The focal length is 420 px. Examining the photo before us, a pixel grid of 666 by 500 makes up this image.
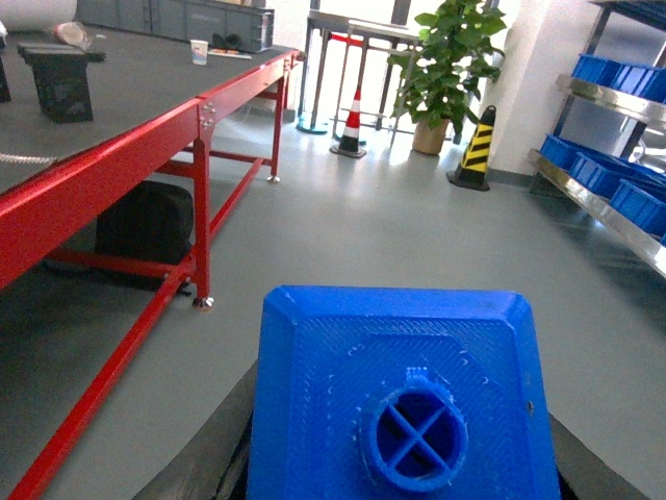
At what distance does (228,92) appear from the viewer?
1476mm

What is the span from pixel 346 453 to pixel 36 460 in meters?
1.164

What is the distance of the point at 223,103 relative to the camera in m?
1.436

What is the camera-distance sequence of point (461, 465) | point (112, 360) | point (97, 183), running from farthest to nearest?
1. point (112, 360)
2. point (97, 183)
3. point (461, 465)

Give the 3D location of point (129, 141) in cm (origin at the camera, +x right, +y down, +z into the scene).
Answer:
(-43.7, -24.5, 86.0)

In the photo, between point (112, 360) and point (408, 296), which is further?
point (112, 360)

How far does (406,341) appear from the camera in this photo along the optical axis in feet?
0.211

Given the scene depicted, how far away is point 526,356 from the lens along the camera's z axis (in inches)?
2.58

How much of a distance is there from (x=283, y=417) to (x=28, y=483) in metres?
1.131

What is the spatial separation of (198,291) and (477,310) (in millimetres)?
1680

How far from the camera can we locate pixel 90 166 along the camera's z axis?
2.404 feet

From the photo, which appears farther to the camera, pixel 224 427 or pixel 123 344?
pixel 123 344

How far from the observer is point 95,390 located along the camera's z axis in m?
1.097

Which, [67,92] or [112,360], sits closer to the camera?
[67,92]

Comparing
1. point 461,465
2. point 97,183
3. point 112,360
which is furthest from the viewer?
point 112,360

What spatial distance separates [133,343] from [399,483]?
138.3cm

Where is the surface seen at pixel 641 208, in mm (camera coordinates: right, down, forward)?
(1585, -270, 2202)

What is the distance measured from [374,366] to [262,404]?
0.018 m

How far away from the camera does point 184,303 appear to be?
1.691 m

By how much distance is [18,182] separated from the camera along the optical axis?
619 mm

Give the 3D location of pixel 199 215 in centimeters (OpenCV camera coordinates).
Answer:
(-49.4, -15.6, 145.7)

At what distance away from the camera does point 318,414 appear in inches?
2.42
